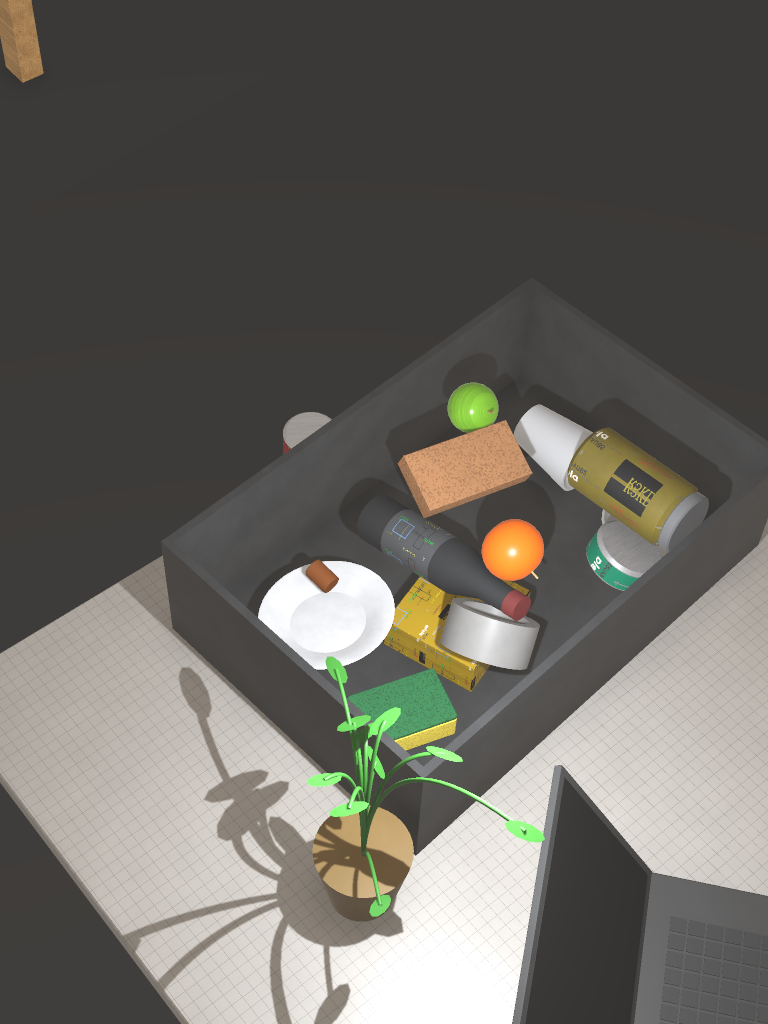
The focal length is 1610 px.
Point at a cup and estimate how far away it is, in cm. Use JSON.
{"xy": [550, 441], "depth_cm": 198.0}
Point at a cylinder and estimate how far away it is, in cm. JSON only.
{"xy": [322, 576], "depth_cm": 186.3}
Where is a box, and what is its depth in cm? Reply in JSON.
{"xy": [464, 468], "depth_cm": 186.5}
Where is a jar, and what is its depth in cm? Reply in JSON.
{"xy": [636, 489], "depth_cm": 183.4}
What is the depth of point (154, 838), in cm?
171.6
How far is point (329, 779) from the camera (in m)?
1.438
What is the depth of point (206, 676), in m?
1.841
